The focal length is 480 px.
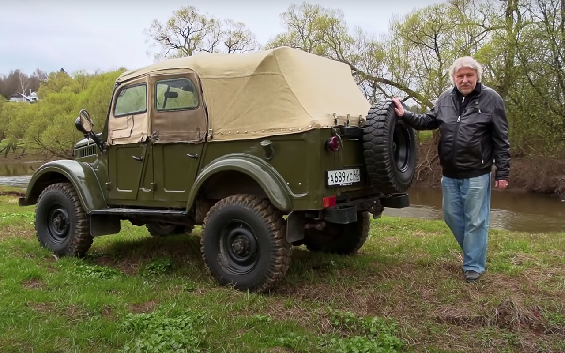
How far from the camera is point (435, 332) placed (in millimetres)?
3512

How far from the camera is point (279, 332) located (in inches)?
138

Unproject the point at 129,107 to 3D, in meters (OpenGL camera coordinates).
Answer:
(-1.72, 0.78, -5.43)

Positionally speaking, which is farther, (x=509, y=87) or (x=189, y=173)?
(x=509, y=87)

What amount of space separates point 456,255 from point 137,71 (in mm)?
4124

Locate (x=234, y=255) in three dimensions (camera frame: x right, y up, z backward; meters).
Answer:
(-0.45, -0.75, -4.56)

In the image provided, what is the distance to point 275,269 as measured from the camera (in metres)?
4.23

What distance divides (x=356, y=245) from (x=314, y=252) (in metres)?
0.52

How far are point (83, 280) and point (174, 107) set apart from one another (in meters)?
1.94

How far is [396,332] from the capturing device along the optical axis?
348 cm

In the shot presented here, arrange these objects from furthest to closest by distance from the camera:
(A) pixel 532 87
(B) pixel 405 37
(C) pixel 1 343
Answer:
(B) pixel 405 37 > (A) pixel 532 87 > (C) pixel 1 343

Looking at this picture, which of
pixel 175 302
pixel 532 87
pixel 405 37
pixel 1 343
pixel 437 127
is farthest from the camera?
pixel 405 37

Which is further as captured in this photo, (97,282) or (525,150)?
(525,150)

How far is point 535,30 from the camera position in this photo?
17516 mm

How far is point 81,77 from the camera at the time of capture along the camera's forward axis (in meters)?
42.1

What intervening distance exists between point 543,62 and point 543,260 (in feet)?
48.2

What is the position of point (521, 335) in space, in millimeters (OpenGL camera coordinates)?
(1708, -1139, -3449)

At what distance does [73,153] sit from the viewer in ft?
20.8

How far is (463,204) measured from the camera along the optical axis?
470 centimetres

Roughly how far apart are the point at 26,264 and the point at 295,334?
325 cm

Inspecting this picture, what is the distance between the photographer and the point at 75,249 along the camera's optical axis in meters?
5.66

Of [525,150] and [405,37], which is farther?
[405,37]

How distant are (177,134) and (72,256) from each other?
2.09 m
